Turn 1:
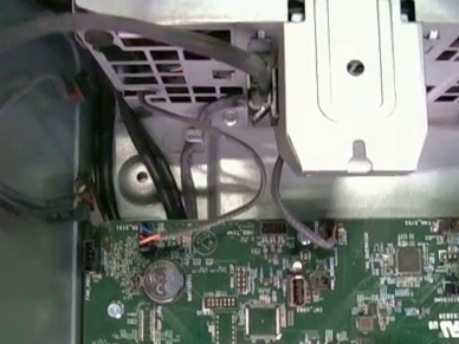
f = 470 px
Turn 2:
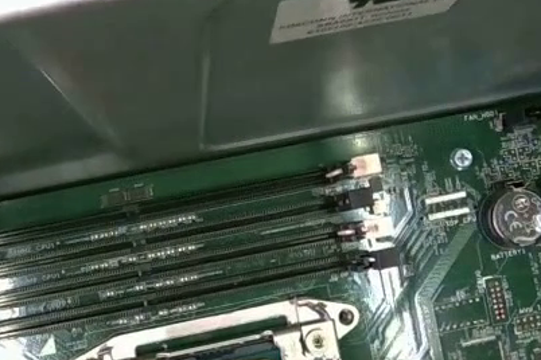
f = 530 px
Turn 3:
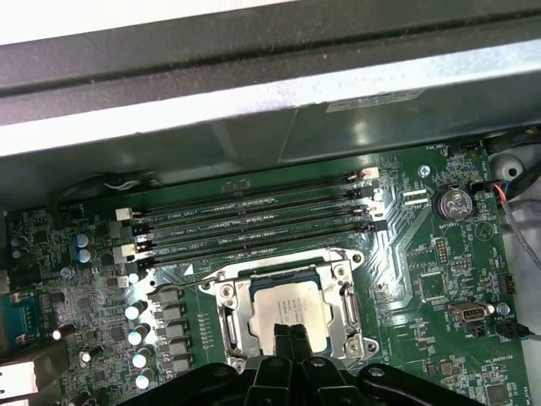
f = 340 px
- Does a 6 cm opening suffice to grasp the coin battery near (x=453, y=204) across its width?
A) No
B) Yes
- B
